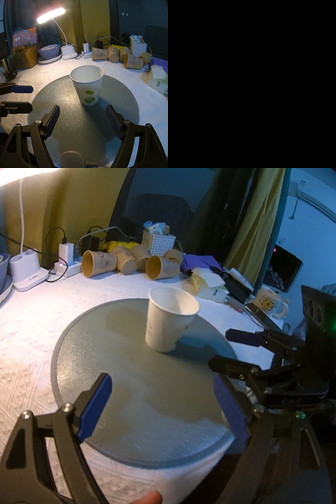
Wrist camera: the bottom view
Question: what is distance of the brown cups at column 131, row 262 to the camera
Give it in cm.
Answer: 40.4 cm.

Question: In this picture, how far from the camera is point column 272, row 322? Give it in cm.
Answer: 46.5 cm.

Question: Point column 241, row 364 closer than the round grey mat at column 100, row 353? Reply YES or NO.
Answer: YES.

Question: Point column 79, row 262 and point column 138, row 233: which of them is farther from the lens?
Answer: Point column 138, row 233.

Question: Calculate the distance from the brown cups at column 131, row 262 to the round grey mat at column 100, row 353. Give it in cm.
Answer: 29.8 cm.

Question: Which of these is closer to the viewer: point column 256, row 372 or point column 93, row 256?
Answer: Point column 256, row 372.

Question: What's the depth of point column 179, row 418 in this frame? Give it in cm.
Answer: 19.4 cm.

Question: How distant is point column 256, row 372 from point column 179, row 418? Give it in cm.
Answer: 11.9 cm.

